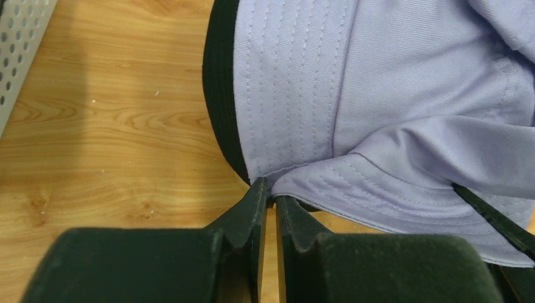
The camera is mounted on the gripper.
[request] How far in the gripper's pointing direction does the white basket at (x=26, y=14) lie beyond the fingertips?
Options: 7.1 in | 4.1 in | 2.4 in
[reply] 7.1 in
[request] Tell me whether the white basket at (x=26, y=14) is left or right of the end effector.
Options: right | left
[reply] left
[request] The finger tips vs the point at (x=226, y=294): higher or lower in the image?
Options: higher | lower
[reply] higher
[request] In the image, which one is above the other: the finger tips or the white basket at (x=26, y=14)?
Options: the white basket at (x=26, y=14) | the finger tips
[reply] the white basket at (x=26, y=14)
